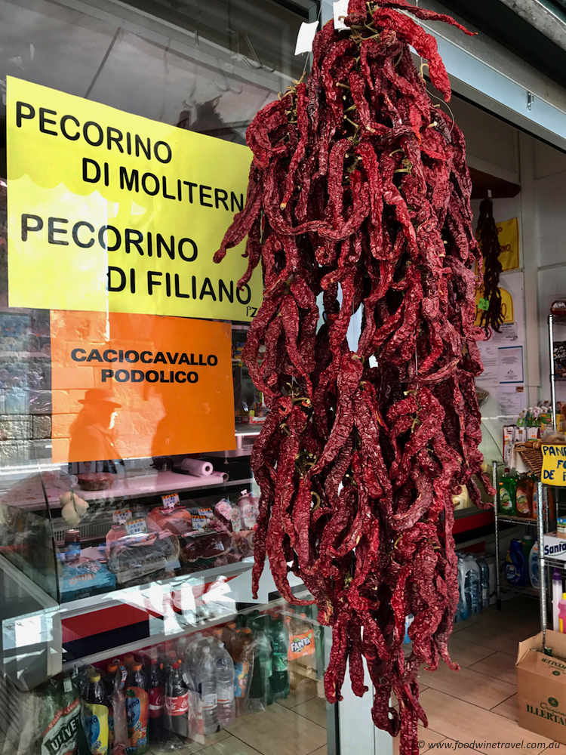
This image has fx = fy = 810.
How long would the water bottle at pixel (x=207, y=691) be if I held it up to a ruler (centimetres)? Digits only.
30.8
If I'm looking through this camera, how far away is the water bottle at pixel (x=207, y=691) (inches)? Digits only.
111.9
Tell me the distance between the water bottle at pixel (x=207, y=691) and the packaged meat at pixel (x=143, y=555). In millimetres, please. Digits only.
565
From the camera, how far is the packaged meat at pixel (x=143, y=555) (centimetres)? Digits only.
270.5
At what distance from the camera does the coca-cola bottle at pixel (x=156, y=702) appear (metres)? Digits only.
2.765
